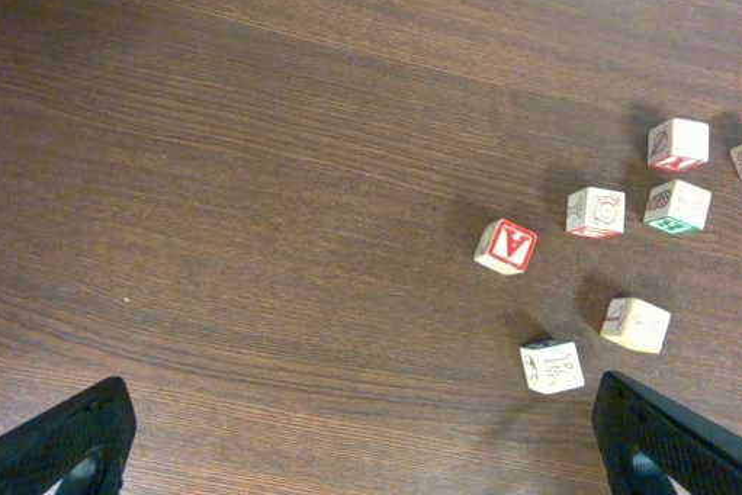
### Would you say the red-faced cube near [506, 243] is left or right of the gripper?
right

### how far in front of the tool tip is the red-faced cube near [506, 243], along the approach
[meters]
roughly 0.228 meters

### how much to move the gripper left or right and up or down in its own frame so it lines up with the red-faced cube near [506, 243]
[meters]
0.099 meters right, 0.080 meters down

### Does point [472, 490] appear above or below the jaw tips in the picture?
below

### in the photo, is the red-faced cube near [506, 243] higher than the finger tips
yes

